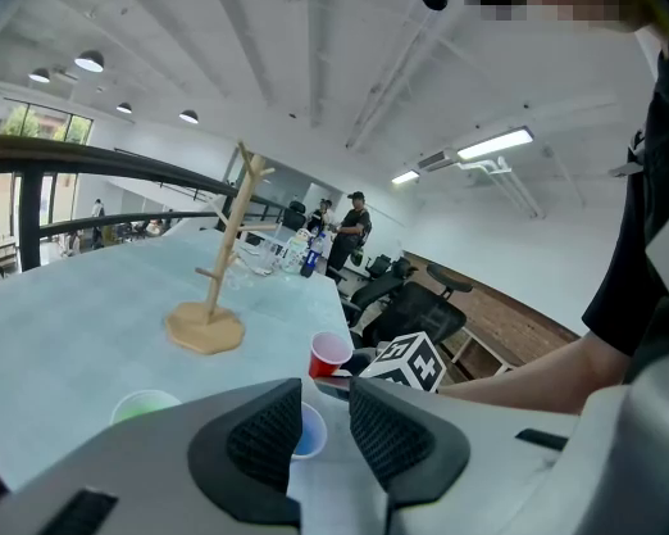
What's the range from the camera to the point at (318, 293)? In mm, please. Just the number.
865
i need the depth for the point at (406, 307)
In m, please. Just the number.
1.333
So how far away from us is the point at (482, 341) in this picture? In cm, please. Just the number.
200.7
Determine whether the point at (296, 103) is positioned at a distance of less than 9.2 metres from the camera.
yes
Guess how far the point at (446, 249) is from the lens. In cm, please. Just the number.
431.8
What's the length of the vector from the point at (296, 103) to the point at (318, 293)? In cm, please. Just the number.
565.3
